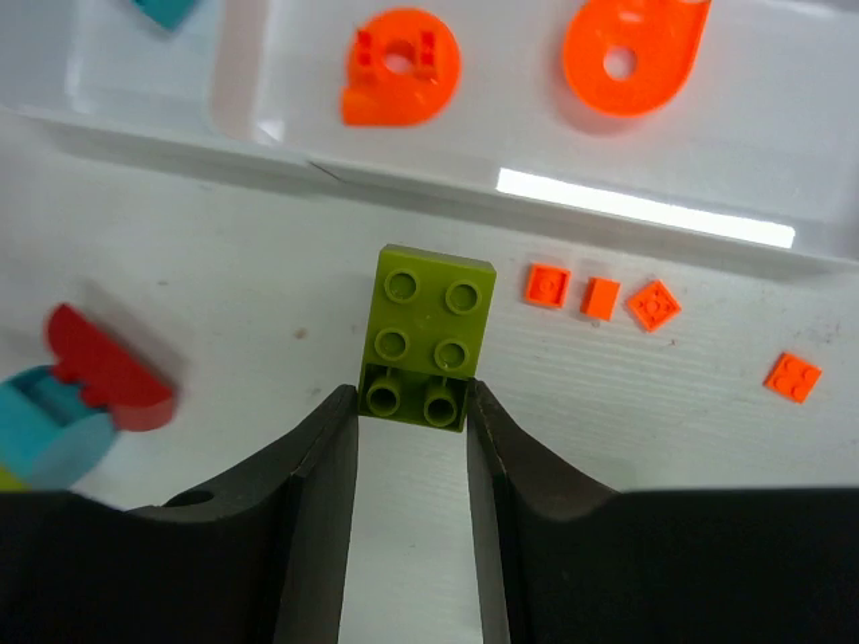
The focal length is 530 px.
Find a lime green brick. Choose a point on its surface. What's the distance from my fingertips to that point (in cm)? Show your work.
Where the fingertips would meet: at (413, 394), depth ≈ 14.9 cm
Lime green brick: at (431, 295), depth ≈ 13.8 cm
Ahead = object depth - fingertip depth = 13.8 - 14.9 = -1.1 cm
Right of the fingertips ≈ 0.5 cm
Down from the fingertips ≈ -2.7 cm
Total distance = √(ahead² + right² + down²) = √((-1.1)² + 0.5² + (-2.7)²) = 3.0 cm
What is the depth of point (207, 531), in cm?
5.0
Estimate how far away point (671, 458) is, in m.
0.23
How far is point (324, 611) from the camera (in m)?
0.10
